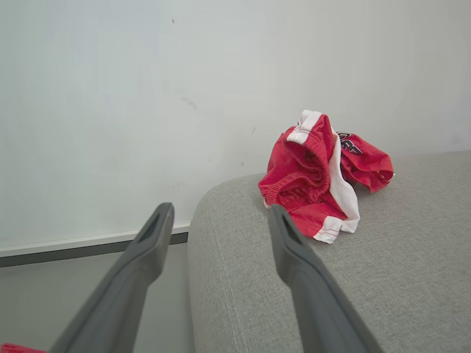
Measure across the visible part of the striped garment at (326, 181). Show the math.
Actual span ≈ 13.1 cm
Edges: (275, 144), (357, 203)
Apparent span = √((357 - 275)² + (203 - 144)²) = 101 px
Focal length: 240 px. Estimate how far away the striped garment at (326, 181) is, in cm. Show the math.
Distance from the camera = focal length × actual span / apparent span = 240 × 13.1 / 101 = 31.1 cm
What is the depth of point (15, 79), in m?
0.476
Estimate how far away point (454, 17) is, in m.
0.544
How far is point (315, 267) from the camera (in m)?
0.075
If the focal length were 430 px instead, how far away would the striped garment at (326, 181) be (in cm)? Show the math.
Distance from the camera = focal length × actual span / apparent span = 430 × 13.1 / 101 = 55.8 cm
